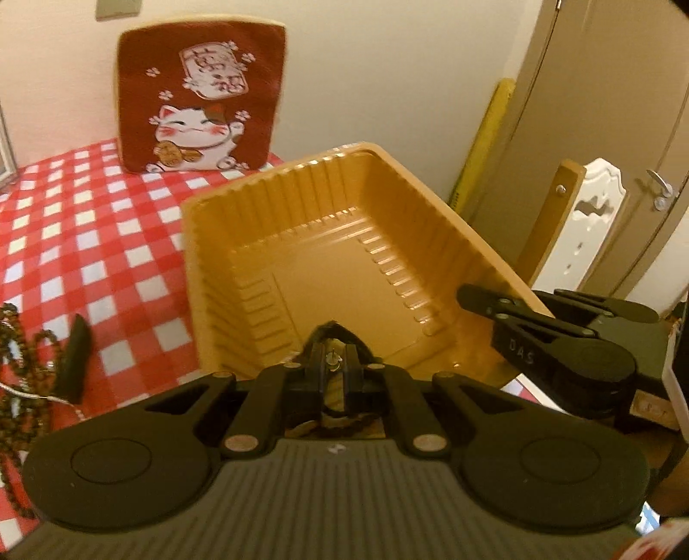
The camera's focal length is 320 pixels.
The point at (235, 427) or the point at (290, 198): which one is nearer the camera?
the point at (235, 427)
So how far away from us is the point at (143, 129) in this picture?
358 mm
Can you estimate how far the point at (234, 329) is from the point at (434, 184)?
1352 mm
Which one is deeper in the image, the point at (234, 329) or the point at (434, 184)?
the point at (434, 184)
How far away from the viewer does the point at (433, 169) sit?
1296 mm
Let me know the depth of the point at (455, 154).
1320 mm
